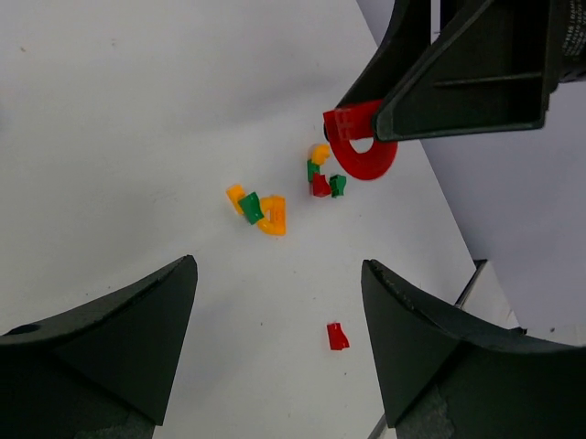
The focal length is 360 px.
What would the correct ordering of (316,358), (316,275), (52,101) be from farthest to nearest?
(316,275) > (316,358) > (52,101)

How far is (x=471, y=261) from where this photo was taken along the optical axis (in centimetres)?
75.2

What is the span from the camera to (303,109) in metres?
0.526

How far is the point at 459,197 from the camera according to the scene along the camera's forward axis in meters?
0.768

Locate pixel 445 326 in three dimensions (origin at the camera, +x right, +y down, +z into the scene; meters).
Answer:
(0.034, 0.023, 0.079)

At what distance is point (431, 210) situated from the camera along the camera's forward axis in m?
0.696

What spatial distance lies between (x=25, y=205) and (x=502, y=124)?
0.338m

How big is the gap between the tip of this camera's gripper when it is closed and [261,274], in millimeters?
270

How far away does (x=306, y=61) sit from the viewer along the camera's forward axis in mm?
555

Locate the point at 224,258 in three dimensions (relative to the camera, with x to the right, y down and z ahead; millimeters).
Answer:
(-73, 40, 390)

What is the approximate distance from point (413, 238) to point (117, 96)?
502 millimetres

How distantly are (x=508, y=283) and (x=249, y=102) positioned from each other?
687mm

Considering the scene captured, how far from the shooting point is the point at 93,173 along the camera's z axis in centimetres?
32.5

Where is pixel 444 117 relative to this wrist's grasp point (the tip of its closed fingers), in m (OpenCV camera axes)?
(0.076, -0.066, 0.015)

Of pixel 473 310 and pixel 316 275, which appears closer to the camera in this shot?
pixel 316 275

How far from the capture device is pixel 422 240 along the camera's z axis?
650 millimetres

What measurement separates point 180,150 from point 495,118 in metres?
0.307

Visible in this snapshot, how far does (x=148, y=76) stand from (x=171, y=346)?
34.5 cm

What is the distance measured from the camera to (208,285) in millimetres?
370

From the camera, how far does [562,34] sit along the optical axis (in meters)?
0.163

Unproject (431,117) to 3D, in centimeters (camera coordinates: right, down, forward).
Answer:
(6.4, -4.8, 16.3)

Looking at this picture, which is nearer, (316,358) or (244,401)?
(244,401)

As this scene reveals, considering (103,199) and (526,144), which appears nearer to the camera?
(103,199)

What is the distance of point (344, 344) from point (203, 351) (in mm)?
184

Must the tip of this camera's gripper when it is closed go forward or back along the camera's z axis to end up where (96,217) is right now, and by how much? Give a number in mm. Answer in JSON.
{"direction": "forward", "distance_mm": 168}

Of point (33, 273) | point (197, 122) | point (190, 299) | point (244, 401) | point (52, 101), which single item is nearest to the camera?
point (190, 299)

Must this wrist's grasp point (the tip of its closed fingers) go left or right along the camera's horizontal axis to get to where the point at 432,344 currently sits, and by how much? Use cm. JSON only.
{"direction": "right", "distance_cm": 3.6}
